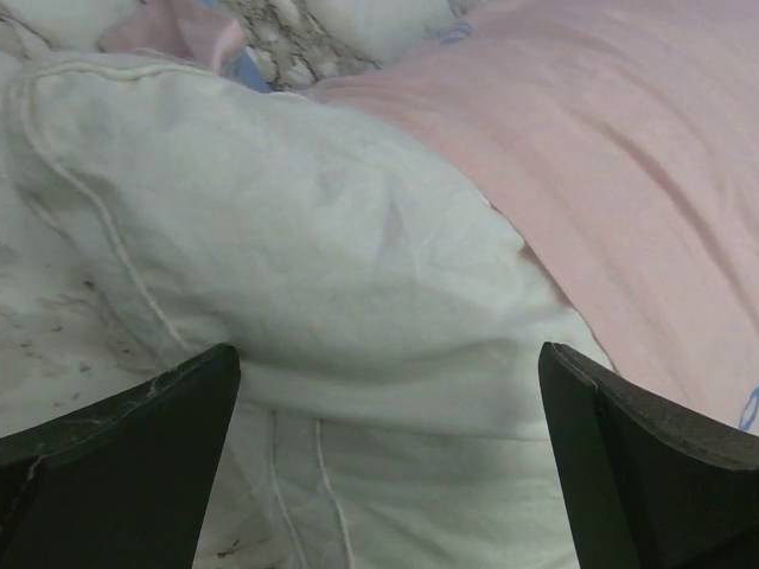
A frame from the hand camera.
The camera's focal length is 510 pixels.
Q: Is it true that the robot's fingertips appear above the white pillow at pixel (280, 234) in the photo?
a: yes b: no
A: b
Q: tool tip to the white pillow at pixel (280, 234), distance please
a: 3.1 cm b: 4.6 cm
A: b
